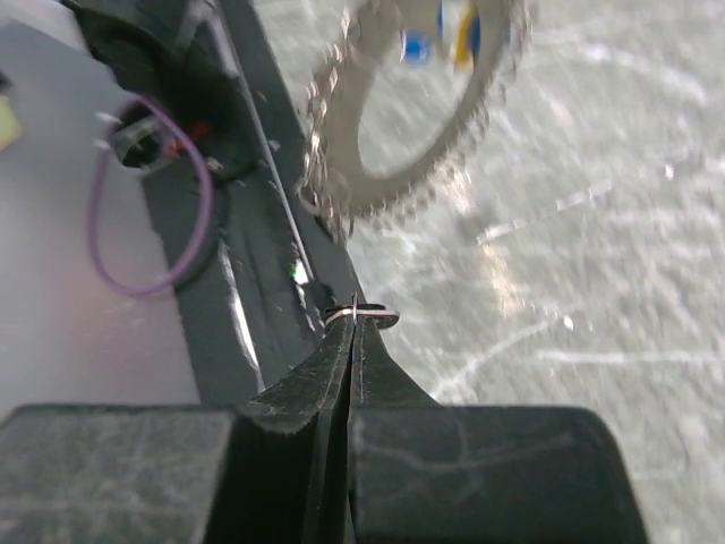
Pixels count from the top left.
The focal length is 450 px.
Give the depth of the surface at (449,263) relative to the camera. roughly 14.0 inches
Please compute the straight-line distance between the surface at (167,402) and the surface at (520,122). roughly 14.9 inches
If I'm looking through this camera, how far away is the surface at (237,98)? roughly 17.4 inches
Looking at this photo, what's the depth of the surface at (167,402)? roughly 14.4 inches
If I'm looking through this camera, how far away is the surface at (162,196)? roughly 16.6 inches
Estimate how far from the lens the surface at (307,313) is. roughly 14.4 inches
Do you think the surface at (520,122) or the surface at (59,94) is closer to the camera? the surface at (520,122)
